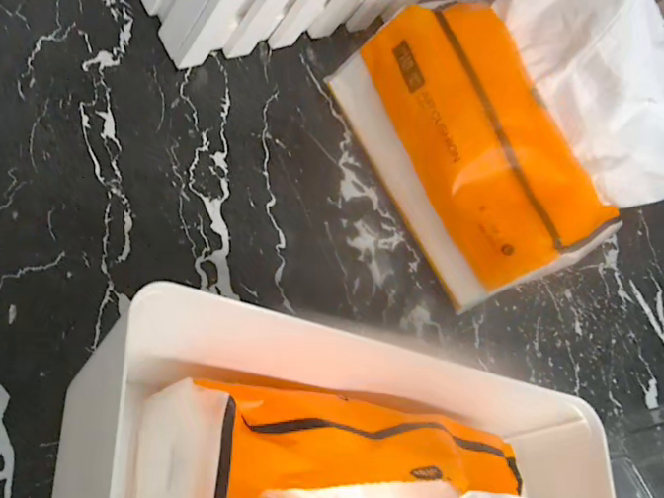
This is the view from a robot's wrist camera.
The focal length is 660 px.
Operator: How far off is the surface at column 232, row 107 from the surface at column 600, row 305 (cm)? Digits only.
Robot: 28.8
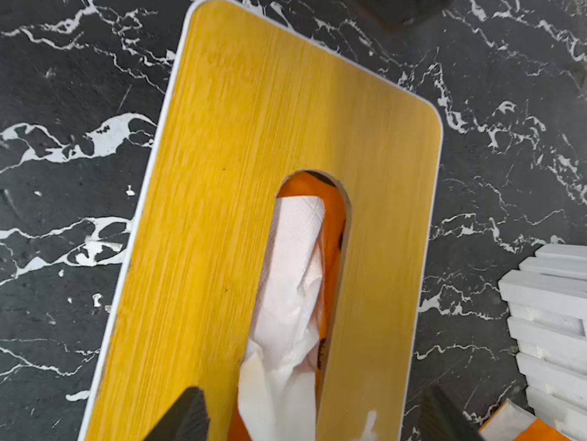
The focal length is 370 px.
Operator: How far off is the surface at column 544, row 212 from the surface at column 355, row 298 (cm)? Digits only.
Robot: 33.0
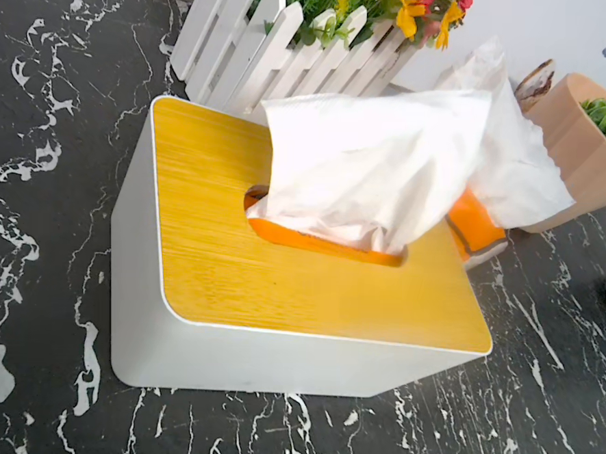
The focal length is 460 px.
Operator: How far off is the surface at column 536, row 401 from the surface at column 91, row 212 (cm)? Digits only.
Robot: 42.5
